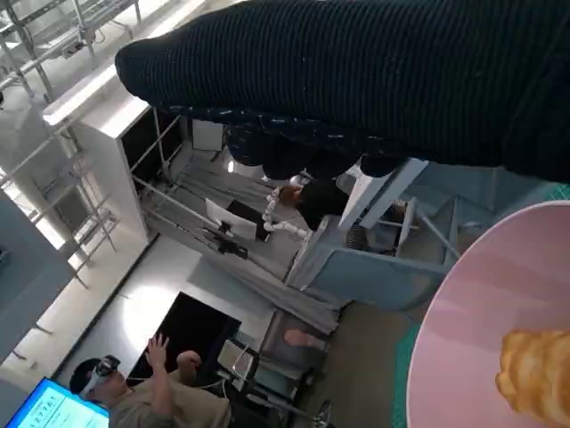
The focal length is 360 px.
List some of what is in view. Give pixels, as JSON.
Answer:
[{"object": "person", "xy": [151, 392]}, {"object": "bowl", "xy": [499, 330]}, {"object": "glove", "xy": [355, 80]}, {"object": "bread", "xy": [538, 374]}]

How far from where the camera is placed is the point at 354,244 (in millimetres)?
2855

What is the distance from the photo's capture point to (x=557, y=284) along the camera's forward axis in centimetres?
26.5

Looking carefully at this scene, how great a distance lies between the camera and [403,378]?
0.516 meters

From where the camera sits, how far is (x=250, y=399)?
2.444 meters

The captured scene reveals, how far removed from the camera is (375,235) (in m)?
2.943

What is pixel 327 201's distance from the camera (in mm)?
2644

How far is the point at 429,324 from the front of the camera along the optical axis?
323 mm

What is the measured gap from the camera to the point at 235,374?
2854mm
